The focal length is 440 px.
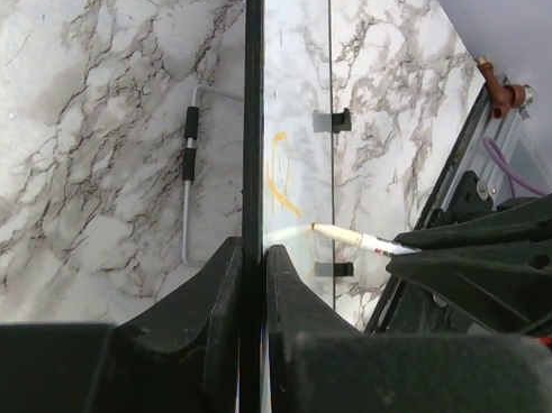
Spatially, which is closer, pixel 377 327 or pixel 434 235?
pixel 434 235

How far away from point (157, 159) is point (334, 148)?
197 millimetres

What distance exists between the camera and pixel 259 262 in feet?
0.437

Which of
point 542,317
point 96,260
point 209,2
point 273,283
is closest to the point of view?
point 273,283

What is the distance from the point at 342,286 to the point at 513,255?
0.238 m

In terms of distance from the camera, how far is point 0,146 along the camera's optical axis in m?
0.283

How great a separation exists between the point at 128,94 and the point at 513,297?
0.296 metres

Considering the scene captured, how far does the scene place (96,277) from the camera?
0.310 metres

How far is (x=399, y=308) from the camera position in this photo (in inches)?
19.64

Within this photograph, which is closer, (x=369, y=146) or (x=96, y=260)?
(x=96, y=260)

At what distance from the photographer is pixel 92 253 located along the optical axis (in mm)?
310

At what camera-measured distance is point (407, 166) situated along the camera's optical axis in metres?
0.539

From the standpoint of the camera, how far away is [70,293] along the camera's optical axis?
299 millimetres

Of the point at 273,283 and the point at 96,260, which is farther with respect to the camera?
the point at 96,260

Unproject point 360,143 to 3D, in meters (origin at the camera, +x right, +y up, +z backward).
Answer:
(0.094, 0.071, -0.493)

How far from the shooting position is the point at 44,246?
0.960ft

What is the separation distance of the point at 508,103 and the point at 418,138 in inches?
8.83

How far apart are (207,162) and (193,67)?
0.083 metres

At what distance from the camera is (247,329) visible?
127 mm

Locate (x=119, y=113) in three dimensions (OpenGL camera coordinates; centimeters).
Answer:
(-11.9, 7.1, -33.3)

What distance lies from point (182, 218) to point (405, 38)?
1.306 ft

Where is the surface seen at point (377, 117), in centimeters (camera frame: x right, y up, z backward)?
(11.9, 10.5, -51.6)

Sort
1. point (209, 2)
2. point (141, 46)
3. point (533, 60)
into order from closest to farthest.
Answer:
point (141, 46), point (209, 2), point (533, 60)
